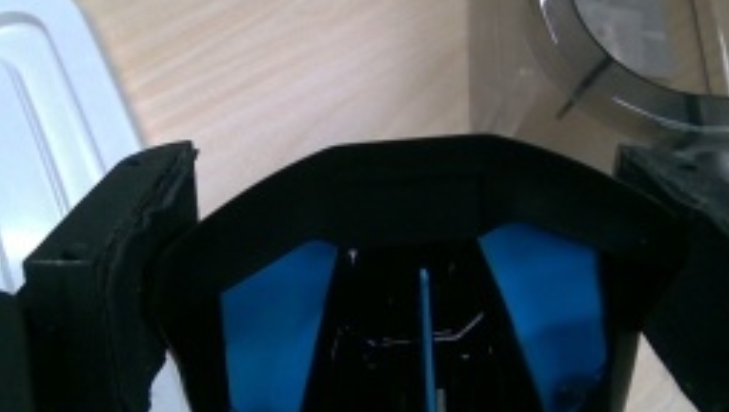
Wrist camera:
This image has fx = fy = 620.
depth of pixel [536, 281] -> 8.1 cm
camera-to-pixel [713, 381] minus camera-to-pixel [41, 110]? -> -17.7 cm
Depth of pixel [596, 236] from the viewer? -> 7.9 cm
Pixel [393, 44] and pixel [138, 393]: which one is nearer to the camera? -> Pixel [138, 393]
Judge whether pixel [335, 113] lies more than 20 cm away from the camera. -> Yes
